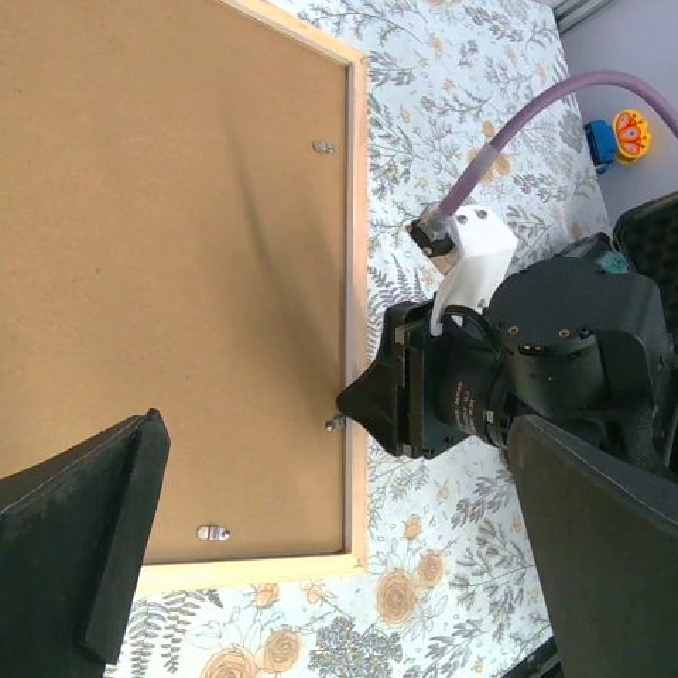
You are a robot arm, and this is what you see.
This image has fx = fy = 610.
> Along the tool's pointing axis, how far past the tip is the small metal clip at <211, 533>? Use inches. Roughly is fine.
3 in
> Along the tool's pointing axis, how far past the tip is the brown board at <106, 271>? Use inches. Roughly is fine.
8 in
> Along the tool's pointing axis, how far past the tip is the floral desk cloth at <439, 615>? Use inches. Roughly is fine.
3 in
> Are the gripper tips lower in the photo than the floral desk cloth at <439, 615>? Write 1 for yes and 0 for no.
0
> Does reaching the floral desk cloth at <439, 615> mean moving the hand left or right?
right
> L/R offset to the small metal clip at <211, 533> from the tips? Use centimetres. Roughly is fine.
left: 8 cm
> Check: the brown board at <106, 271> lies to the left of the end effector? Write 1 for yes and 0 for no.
1
